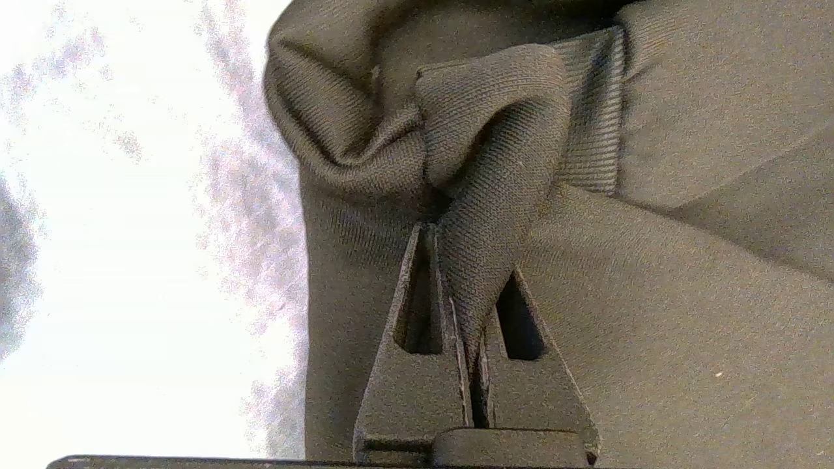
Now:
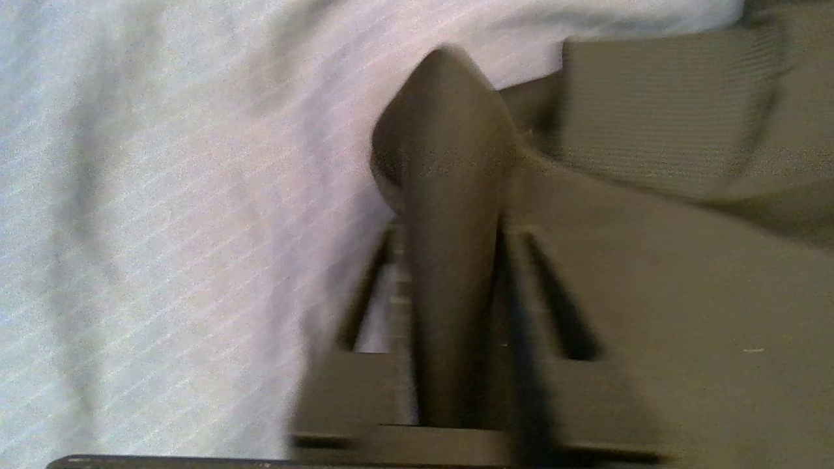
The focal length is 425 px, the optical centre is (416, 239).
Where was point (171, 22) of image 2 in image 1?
out of view
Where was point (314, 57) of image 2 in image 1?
out of view
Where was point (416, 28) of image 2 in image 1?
out of view
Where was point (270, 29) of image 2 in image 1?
out of view
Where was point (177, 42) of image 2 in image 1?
out of view
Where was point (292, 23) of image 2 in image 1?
out of view
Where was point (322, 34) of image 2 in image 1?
out of view
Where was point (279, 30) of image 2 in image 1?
out of view
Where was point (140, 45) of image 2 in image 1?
out of view
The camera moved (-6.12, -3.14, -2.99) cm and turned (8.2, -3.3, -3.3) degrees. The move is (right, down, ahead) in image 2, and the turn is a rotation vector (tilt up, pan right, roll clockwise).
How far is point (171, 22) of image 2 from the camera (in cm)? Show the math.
Match in image 1: out of view, so can't triangulate
Estimated depth ≈ 13.0 cm
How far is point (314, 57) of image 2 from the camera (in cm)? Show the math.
Match in image 1: out of view, so can't triangulate
Estimated depth ≈ 14.3 cm
